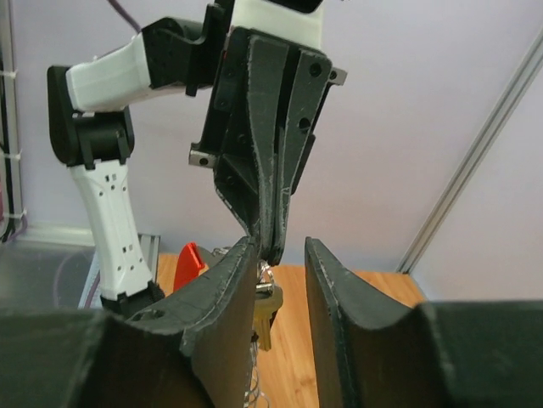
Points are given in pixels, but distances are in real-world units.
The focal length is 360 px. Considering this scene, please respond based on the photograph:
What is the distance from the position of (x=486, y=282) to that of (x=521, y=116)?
1.301 feet

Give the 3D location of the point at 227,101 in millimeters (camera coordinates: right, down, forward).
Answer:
(-26, -62, 223)

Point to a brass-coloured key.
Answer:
[266, 313]

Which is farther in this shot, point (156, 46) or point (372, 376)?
point (156, 46)

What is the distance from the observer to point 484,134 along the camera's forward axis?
0.882m

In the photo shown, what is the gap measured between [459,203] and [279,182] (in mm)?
898

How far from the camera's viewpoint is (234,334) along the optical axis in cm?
8.8

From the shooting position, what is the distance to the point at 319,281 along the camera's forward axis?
98 mm

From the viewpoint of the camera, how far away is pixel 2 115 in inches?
25.59

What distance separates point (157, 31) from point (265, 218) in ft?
0.752

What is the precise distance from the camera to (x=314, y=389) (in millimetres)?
664

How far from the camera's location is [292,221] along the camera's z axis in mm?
931

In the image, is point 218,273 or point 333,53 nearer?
point 218,273

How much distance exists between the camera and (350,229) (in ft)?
3.237

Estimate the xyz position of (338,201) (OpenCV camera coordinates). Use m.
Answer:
(0.174, -0.006, 0.929)

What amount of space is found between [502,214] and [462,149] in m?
0.192

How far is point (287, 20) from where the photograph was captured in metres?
0.210

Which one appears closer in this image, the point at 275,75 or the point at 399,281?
the point at 275,75
